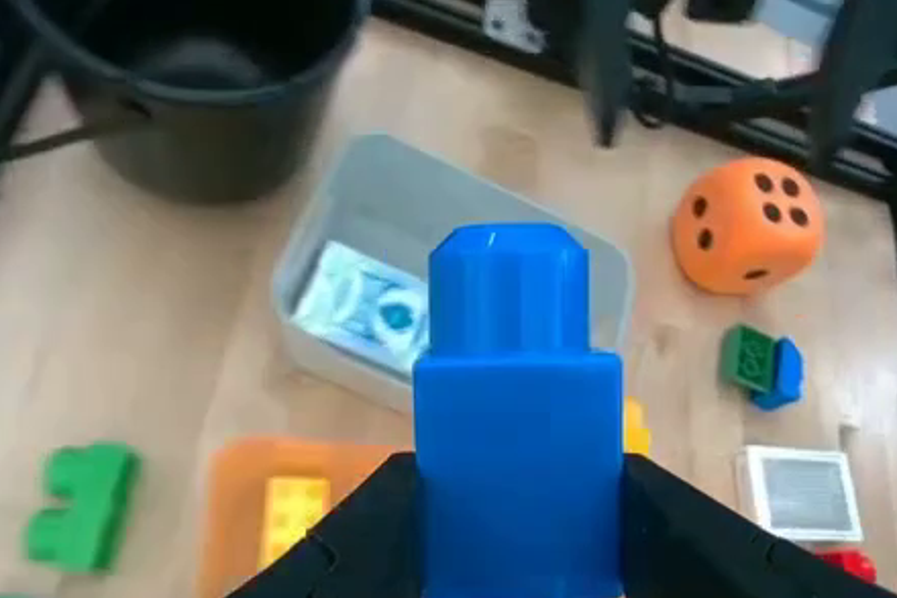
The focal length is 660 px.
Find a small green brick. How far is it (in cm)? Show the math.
Location: (749, 345)
Endpoints: (746, 388), (750, 327)
Size in pixels = sqrt((750 - 746)**2 + (388 - 327)**2) = 61 px
Real size ~ 4.8 cm
Depth = focal length * real size / size in pixels = 660 * 4.8 / 61 = 51.9 cm
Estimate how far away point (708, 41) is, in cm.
63.9
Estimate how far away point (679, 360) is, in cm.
50.3
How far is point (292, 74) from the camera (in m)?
0.442
